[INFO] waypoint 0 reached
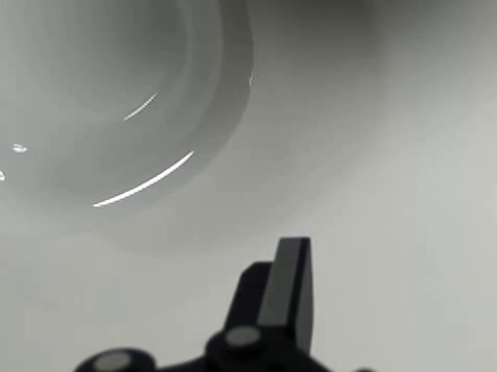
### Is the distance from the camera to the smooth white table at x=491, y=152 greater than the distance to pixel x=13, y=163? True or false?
False

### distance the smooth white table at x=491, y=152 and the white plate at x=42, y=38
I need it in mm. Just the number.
235

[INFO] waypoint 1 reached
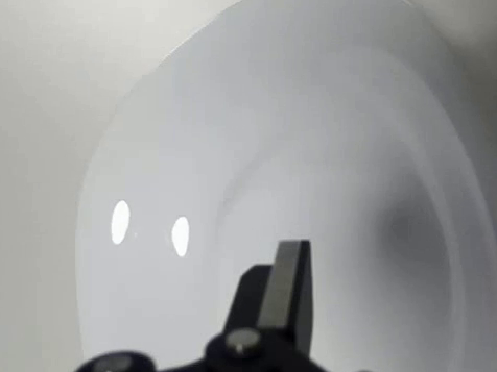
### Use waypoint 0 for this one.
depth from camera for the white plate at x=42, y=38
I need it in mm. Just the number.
413

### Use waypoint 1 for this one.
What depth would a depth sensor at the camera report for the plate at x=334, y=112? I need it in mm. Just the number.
288

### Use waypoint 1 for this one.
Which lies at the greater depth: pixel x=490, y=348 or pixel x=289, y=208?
pixel x=289, y=208

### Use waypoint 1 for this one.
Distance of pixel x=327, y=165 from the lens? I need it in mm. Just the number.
291

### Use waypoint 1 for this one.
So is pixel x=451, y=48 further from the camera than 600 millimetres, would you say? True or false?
False

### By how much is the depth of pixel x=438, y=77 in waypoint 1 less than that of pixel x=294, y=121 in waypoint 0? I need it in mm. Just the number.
121

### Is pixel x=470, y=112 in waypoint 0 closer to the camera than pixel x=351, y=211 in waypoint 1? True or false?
False

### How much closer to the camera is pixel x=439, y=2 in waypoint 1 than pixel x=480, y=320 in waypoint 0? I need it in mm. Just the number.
117

